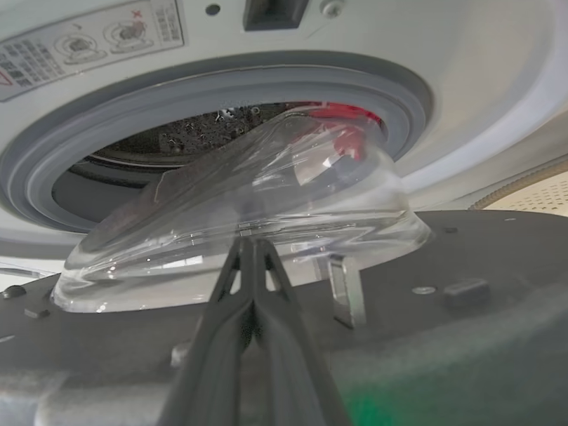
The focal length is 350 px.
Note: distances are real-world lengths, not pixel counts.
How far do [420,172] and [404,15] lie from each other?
0.237 meters

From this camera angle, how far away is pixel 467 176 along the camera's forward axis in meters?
0.358

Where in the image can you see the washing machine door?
[492,331]

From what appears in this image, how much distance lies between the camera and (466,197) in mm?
424

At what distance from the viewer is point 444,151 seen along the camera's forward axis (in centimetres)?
31.0

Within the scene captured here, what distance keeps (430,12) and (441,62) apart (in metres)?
0.041

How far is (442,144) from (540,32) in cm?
13.5

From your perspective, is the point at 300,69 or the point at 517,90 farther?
the point at 517,90

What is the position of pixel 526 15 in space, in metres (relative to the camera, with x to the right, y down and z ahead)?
(0.093, -0.076, 0.149)

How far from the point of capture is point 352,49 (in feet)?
0.531

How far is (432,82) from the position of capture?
0.199m

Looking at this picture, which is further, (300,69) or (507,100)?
(507,100)

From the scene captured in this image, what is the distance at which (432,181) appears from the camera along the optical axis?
1.222 feet

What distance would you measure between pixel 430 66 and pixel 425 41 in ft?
0.073

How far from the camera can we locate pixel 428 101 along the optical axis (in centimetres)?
21.9

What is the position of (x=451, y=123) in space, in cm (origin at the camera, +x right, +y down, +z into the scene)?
(11.2, -6.0, 25.6)

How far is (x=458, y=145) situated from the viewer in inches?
11.83

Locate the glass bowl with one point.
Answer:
[248,203]
